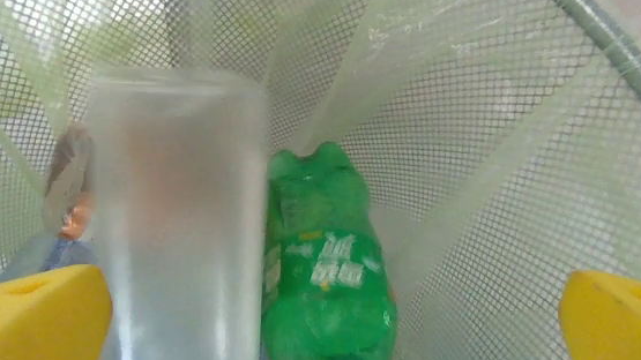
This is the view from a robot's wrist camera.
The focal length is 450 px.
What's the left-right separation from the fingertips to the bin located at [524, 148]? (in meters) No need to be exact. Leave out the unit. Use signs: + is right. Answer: 0.07
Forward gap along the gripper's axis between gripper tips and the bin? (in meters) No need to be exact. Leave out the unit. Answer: 0.08
